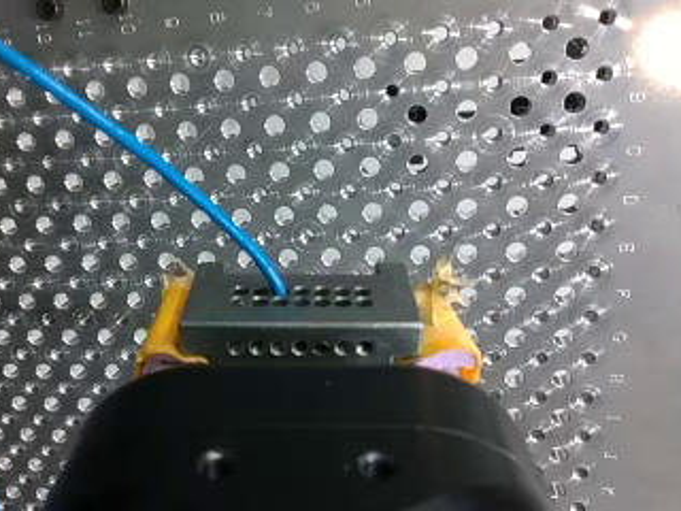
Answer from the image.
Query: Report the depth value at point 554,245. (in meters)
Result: 0.279 m or so.
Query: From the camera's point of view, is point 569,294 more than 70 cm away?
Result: no
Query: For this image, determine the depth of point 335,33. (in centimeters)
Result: That's 26.2 cm.
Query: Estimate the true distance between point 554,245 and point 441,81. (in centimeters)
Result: They're about 8.4 cm apart.
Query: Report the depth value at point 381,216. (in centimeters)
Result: About 28.4 cm.
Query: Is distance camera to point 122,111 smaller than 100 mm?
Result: no
